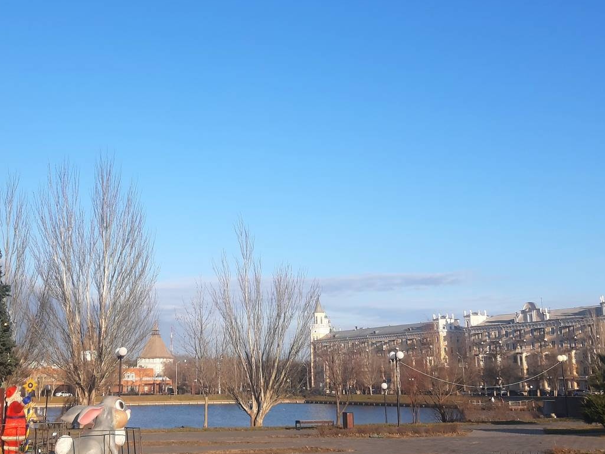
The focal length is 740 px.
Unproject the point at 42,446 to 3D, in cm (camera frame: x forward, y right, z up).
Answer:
(1686, -601, -507)

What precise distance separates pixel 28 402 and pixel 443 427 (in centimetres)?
1680

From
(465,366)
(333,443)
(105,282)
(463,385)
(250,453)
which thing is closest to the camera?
(250,453)

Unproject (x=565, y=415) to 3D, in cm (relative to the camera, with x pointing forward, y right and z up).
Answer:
(3768, 1254, -905)

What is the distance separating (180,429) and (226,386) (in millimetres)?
6061

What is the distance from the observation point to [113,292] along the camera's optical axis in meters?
28.4

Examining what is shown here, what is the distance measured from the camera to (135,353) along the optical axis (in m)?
32.1

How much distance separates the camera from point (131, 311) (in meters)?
29.2

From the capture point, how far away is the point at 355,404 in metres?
75.0

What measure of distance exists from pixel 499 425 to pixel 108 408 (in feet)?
75.5

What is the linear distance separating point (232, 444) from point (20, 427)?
7.86m

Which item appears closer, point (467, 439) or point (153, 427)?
point (467, 439)

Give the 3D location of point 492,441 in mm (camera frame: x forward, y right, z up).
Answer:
(24861, 6024, -6860)

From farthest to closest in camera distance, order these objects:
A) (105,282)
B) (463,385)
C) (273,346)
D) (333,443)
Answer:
(463,385) > (273,346) > (105,282) > (333,443)

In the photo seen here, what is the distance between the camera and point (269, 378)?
33.4 meters

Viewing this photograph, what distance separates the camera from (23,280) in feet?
103

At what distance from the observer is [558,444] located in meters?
22.9

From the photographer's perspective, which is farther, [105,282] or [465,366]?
[465,366]

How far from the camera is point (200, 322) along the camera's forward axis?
129 feet

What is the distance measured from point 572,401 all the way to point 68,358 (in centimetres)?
2410

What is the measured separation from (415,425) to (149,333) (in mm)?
11881

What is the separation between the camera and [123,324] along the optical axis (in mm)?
28773
